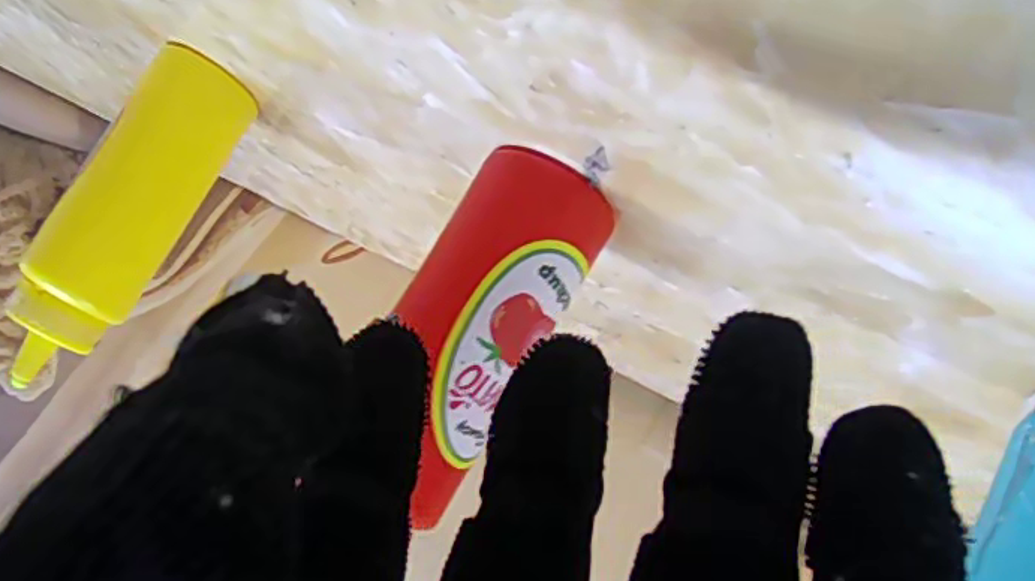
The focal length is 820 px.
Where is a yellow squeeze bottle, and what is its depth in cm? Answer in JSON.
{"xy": [120, 216], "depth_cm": 33.3}
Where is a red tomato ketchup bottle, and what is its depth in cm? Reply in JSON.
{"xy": [493, 291], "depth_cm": 23.7}
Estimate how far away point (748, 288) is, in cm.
25.0
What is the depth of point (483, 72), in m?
0.216
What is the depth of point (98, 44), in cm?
40.7
